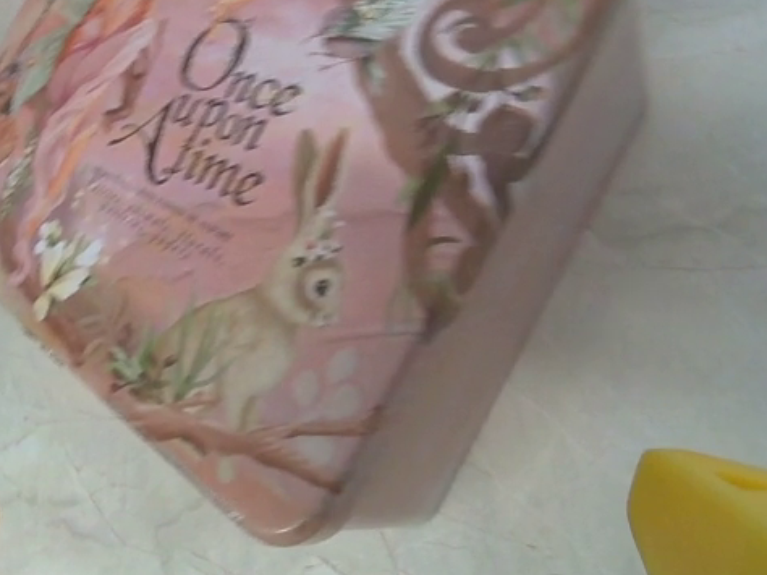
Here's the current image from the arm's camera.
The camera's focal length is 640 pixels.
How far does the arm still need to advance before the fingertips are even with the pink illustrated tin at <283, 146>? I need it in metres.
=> 0.103 m
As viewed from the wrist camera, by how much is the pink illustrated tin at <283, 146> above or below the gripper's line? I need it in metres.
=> 0.019 m up
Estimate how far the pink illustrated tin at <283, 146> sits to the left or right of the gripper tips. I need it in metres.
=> 0.006 m left
